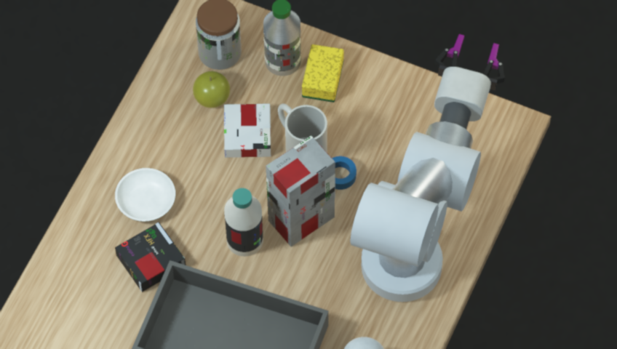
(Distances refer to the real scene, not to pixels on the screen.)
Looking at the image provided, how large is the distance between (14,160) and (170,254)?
3.808 feet

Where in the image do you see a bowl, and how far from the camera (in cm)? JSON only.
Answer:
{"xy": [145, 195], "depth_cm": 368.6}

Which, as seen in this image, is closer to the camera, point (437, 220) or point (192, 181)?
point (437, 220)

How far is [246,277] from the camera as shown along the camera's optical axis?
11.865 ft

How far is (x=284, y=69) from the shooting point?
3.783 metres

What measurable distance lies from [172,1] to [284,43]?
1.200 m

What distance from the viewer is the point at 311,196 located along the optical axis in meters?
3.548

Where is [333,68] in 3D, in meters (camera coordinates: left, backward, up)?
(-0.042, -3.765, 0.175)

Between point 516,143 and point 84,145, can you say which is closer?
point 516,143

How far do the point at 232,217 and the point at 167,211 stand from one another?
0.171m

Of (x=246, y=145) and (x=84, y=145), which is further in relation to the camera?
(x=84, y=145)

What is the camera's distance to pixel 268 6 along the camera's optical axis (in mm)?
4868

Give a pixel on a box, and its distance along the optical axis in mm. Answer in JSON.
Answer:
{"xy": [300, 190], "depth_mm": 3507}

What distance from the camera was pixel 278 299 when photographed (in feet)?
11.620

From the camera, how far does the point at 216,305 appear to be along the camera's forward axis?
358.9cm

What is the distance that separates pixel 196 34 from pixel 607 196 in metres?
1.217

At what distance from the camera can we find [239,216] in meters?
3.537

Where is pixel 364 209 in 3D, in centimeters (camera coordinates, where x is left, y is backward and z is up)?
(-8.3, -335.2, -5.2)

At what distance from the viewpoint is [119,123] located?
3.758 metres
